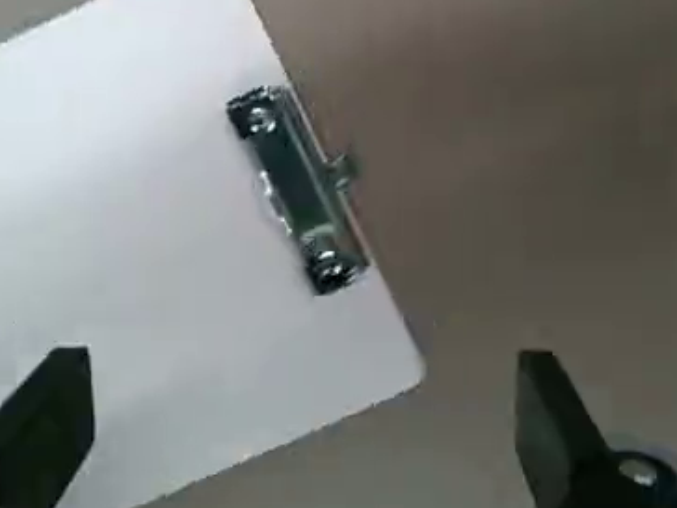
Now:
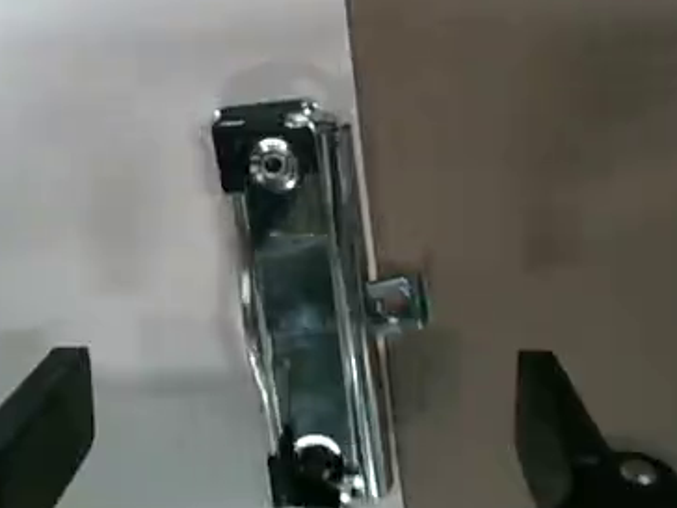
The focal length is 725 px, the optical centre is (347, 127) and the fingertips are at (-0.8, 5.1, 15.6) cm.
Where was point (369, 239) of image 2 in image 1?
[316, 144]
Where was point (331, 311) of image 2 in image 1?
[310, 183]
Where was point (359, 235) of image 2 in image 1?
[311, 143]
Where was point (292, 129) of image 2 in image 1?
[262, 100]
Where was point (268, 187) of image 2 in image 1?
[261, 131]
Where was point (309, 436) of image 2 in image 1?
[319, 249]
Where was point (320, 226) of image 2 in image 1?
[291, 143]
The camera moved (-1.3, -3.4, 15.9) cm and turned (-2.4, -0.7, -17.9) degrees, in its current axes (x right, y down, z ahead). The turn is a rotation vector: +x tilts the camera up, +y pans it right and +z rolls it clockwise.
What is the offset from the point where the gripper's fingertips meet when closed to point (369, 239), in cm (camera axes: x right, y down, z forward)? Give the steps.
In image 1: (316, 144)
Lens distortion: small
With the camera's turn undone = (316, 144) rotated by (2.4, 0.7, 17.9) degrees = (326, 105)
Shift in y = 105 - 239 = -134 px
Pixels from centre = 105 - 127 = -22 px
Depth = (focal length * move down - pixels from centre * move ahead) / shift = (725 * (-3.4) - (-22) * 15.9) / (-134) = (-2465 - (-349.8)) / (-134) = -2115.2 / (-134) = 15.8 cm
Right of the camera = (x - centre x) * depth / focal length = (369 - 347) * 15.8 / 725 = 0.5 cm
Down from the camera = (y - centre y) * depth / focal length = (239 - 127) * 15.8 / 725 = 2.4 cm
From the fingertips = (right, down, depth) - fingertips = (0.5, 2.4, 15.8) - (-0.8, 5.1, 15.6) = (1.3, -2.7, 0.2) cm
Would closing now pinch that exact spot? no
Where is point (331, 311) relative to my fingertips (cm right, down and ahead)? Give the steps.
In image 1: (310, 183)
Lens distortion: small
With the camera's turn undone = (310, 183) rotated by (2.4, 0.7, 17.9) degrees = (308, 140)
Shift in y = 140 - 311 = -171 px
Pixels from centre = 140 - 127 = 13 px
Depth = (focal length * move down - pixels from centre * move ahead) / shift = (725 * (-3.4) - 13 * 15.9) / (-171) = (-2465 - 206.7) / (-171) = -2671.7 / (-171) = 15.6 cm
Right of the camera = (x - centre x) * depth / focal length = (331 - 347) * 15.6 / 725 = -0.3 cm
Down from the camera = (y - centre y) * depth / focal length = (311 - 127) * 15.6 / 725 = 4.0 cm
From the fingertips = (right, down, depth) - fingertips = (-0.3, 4.0, 15.6) - (-0.8, 5.1, 15.6) = (0.5, -1.1, 0.0) cm
Would closing now pinch that exact spot? maybe
